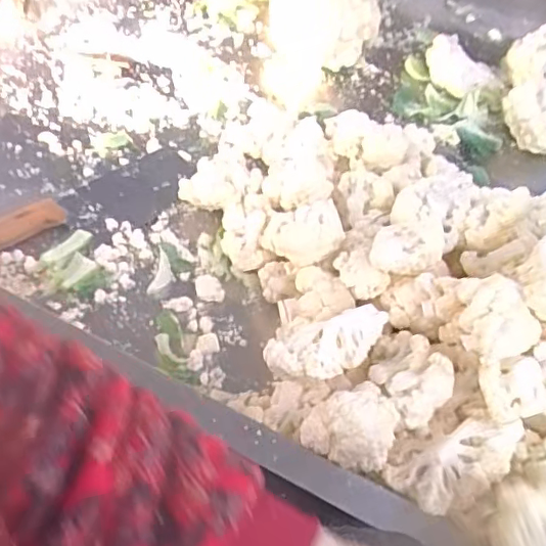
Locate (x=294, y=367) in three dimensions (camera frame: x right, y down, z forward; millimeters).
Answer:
(19, 80, 485)

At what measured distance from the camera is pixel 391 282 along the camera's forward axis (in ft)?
1.842

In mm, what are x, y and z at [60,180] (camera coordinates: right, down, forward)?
(-265, -116, 720)

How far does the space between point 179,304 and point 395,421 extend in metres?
0.272

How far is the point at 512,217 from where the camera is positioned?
0.575 m

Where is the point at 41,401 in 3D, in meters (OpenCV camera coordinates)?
(-0.119, 0.066, 0.297)

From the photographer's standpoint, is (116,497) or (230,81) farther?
(230,81)

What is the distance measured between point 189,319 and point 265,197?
0.554 feet

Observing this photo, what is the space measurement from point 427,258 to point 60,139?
1.705ft

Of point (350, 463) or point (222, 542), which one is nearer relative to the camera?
point (222, 542)

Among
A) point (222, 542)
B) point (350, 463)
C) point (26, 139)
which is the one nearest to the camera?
point (222, 542)

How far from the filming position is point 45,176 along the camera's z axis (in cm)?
72.9

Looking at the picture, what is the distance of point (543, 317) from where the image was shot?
47.0 centimetres

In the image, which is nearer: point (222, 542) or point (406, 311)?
point (222, 542)

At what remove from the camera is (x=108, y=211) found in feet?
2.243

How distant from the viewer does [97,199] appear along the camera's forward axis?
2.288 ft

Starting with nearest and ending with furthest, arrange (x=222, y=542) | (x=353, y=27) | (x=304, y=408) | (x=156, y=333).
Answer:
(x=222, y=542)
(x=304, y=408)
(x=156, y=333)
(x=353, y=27)

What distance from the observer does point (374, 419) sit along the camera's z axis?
0.444m

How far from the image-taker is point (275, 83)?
947 mm

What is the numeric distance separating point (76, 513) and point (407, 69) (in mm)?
933

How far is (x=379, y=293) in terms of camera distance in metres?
0.562

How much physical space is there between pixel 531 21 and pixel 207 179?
830 millimetres

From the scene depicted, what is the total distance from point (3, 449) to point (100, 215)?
1.431 ft
